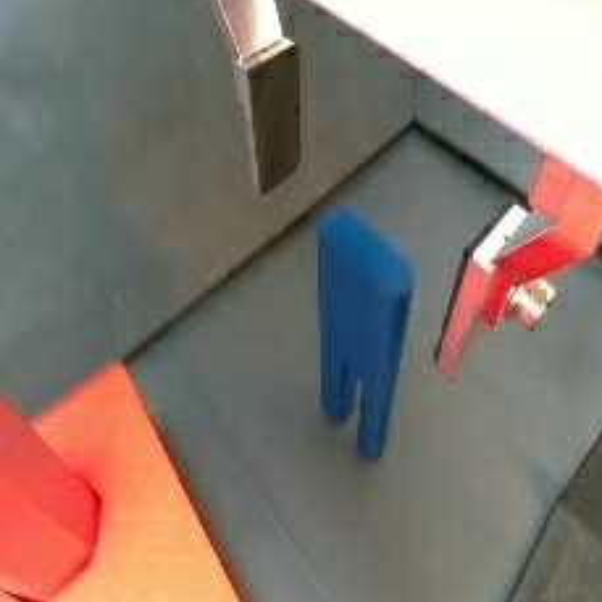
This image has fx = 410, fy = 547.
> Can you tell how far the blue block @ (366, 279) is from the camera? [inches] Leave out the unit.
5.6
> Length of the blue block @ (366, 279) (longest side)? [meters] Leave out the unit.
0.097
